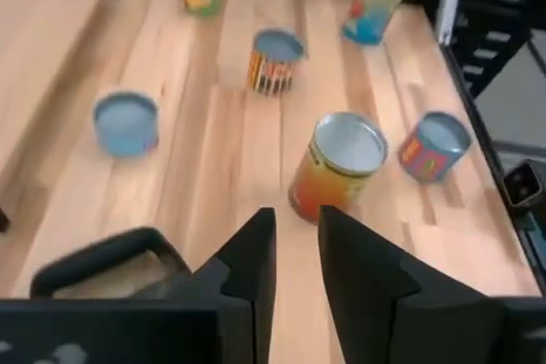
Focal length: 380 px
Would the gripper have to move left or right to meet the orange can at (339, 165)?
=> I'm going with right.
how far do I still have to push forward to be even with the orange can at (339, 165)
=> 20.1 cm forward.
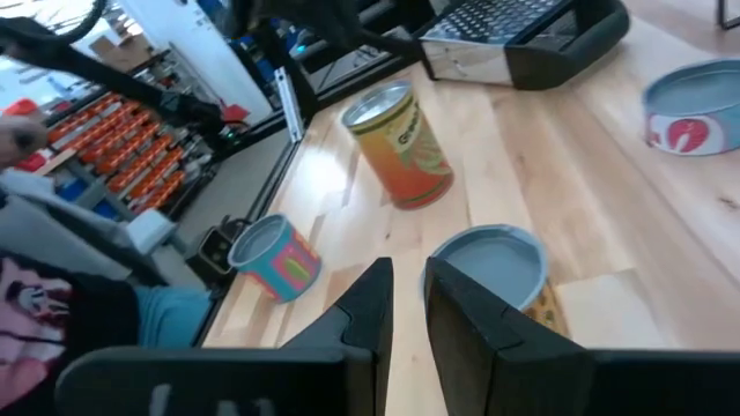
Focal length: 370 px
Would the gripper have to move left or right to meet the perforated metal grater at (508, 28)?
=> I'm going with right.
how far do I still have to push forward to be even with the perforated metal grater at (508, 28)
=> 38.4 cm forward.
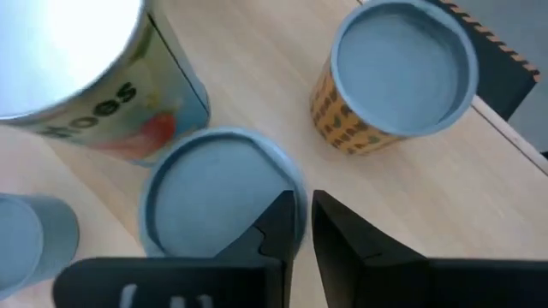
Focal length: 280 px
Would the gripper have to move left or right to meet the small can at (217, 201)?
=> I'm going with left.
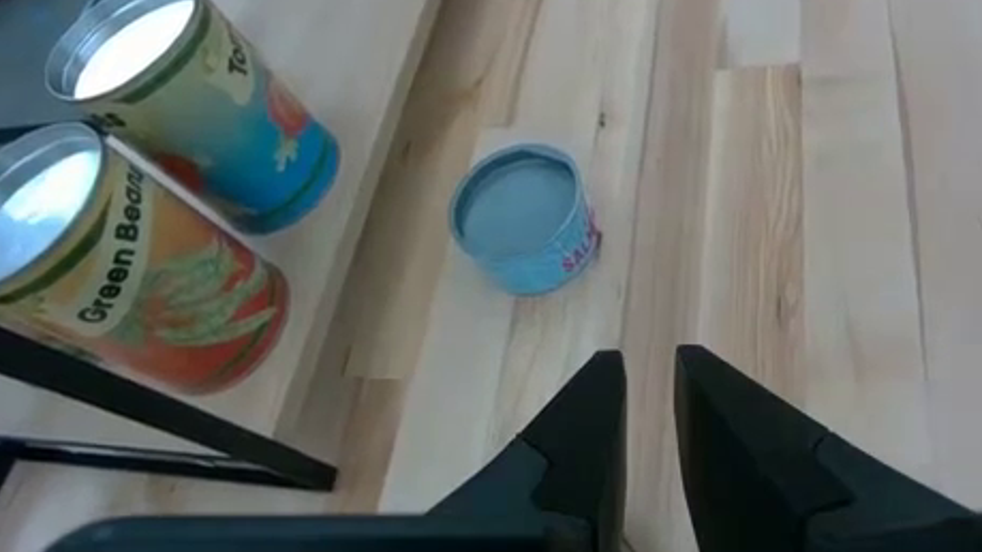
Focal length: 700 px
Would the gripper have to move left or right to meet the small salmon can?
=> I'm going with left.
